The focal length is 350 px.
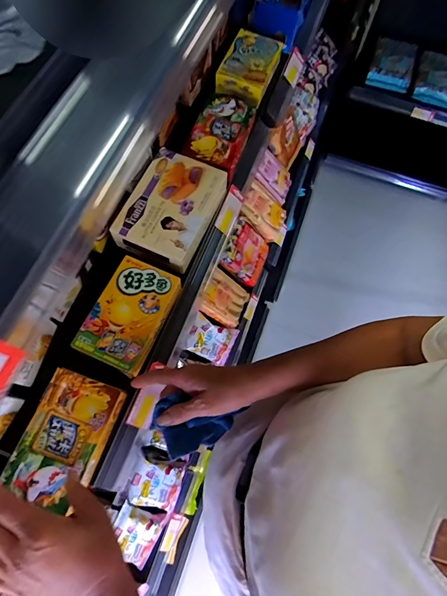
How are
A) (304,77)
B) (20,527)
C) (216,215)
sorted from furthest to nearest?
(304,77) > (216,215) > (20,527)

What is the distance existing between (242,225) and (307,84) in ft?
2.806

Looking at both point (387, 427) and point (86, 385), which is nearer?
point (387, 427)

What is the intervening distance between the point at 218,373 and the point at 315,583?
0.227 meters

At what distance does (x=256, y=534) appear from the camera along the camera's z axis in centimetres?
32.7

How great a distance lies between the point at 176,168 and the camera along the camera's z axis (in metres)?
0.557

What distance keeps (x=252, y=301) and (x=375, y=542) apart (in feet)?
3.096

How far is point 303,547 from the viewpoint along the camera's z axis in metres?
0.263

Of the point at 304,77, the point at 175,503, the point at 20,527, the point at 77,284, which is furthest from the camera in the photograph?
the point at 304,77

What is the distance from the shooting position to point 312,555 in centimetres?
25.4

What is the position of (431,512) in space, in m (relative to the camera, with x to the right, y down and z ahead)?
(0.122, 0.126, 0.203)

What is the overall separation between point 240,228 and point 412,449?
0.911m

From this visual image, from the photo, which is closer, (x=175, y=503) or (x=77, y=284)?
(x=77, y=284)

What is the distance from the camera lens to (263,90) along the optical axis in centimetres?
64.9

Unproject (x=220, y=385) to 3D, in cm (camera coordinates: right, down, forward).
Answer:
(-0.4, 10.3, 40.5)

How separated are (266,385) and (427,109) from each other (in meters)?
1.726

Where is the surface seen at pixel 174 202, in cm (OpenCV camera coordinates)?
(-7.5, -14.8, 53.4)

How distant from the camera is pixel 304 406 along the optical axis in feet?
1.321

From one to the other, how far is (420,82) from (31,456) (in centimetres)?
199.1

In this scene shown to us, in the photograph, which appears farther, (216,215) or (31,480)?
(216,215)

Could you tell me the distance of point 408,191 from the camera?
1815 millimetres

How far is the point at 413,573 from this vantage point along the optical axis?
0.640 feet

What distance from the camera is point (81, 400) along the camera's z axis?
1.440 ft
